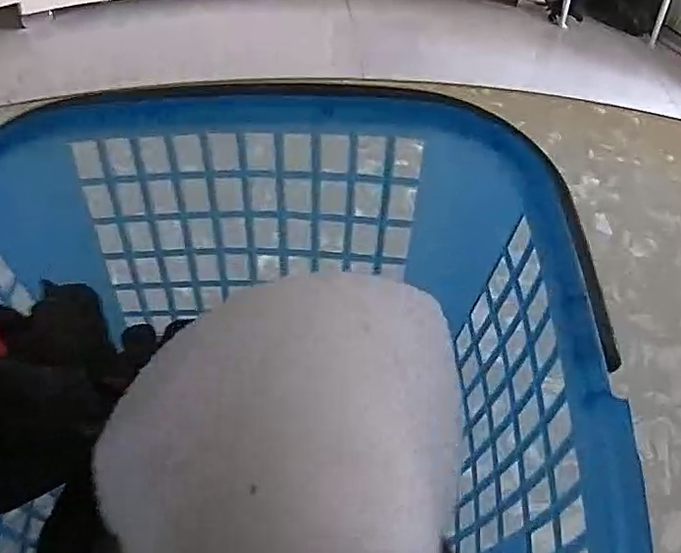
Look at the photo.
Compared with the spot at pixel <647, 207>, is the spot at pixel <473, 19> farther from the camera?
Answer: yep
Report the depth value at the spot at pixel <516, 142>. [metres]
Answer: 0.18 metres
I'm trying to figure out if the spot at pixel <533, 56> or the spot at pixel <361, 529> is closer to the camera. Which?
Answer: the spot at pixel <361, 529>
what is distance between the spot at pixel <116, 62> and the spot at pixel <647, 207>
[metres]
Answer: 1.19 metres
